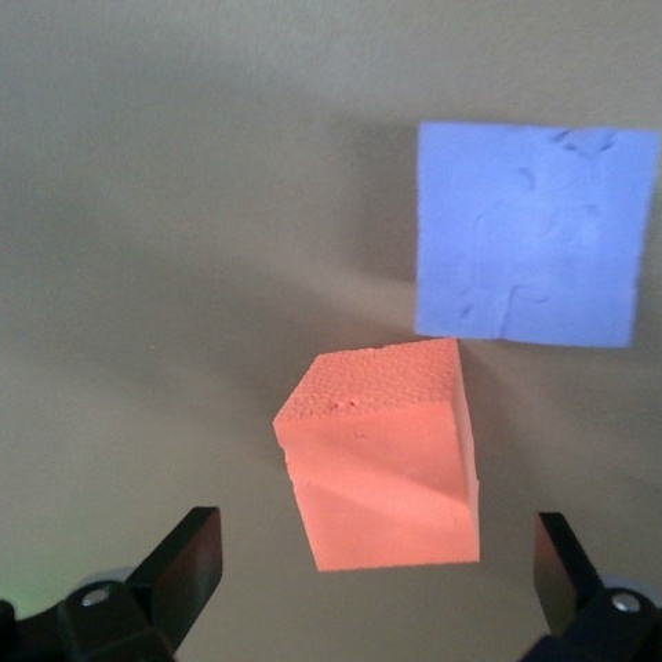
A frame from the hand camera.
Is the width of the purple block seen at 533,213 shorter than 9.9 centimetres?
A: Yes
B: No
A
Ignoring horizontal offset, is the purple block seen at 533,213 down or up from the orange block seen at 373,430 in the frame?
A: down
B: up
B
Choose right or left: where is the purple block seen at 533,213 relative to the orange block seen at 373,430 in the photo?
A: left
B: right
B
